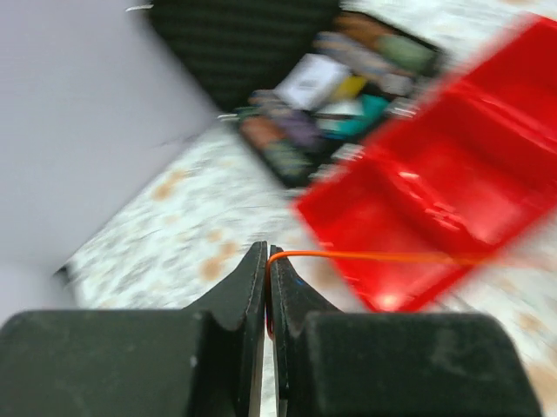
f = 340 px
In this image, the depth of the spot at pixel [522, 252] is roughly 0.37m.
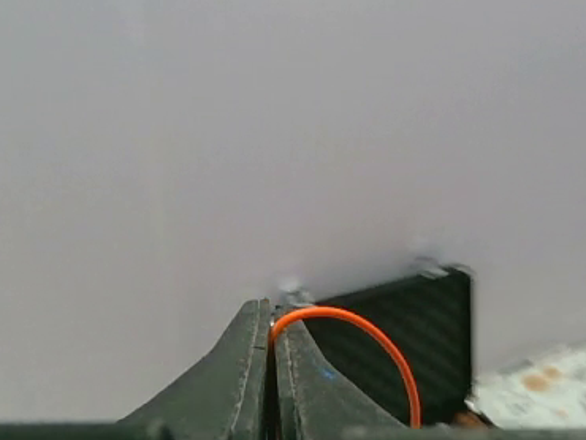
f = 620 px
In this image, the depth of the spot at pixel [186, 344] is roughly 0.71m.
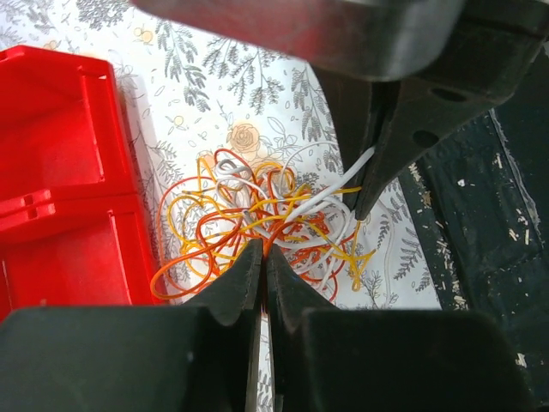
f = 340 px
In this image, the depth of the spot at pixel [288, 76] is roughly 0.30m.
